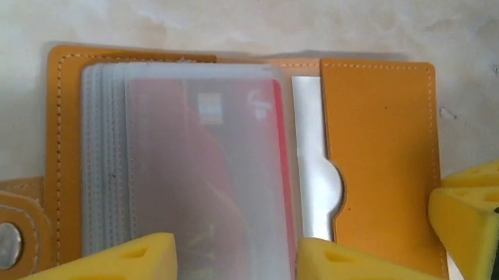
if the hand moves 30 mm straight ahead, does it still fall short of the shiny round metal snap
Answer yes or no. Answer: no
Left or right: which way must the jaws travel to line up with the shiny round metal snap? Answer: left
what sideways move puts the gripper in line with the strap at 11,201? No need to be exact. Answer: left: 68 mm
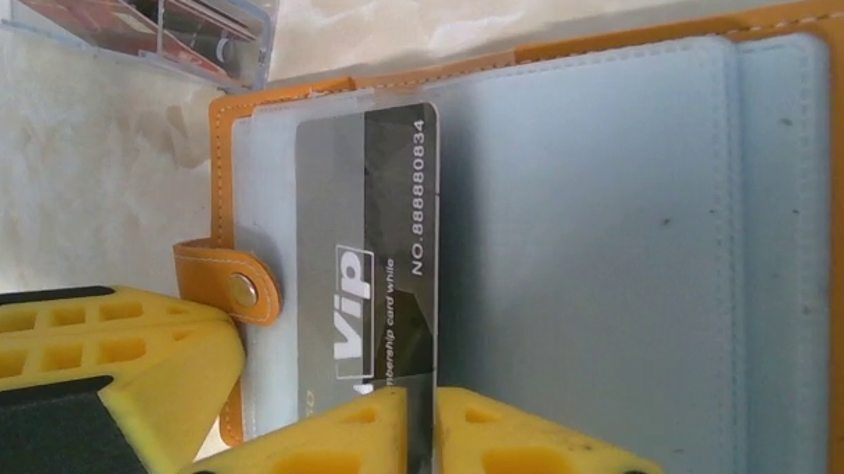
Left or right: which way must the jaws travel to line up with the card holder at 832,17? Answer: right
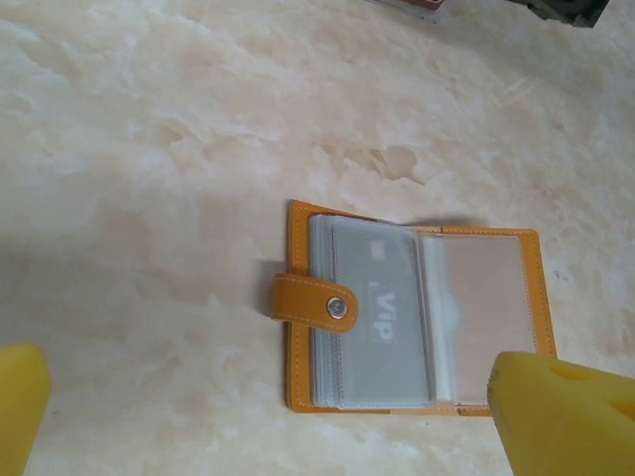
Left or right: which way must the jaws travel to line up with the card holder at 483,301? Answer: right
